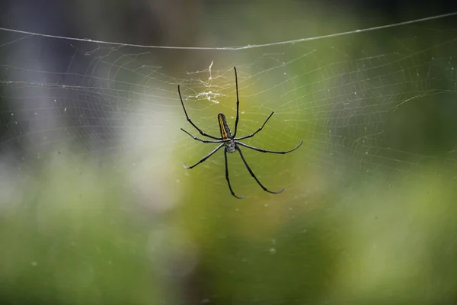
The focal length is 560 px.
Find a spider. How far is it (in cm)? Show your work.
Pixel: (231, 142)
Endpoints: (177, 91), (282, 189)
Span in pixels = √((282 − 177)² + (189 − 91)²) = 144 px
Physical span ≈ 14.5 cm
Distance from the camera = focal length × physical span ÷ span in pixels = 560 × 14.5 ÷ 144 = 56.4 cm
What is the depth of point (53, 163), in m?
0.75
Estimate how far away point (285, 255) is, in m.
0.75
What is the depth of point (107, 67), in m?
0.68
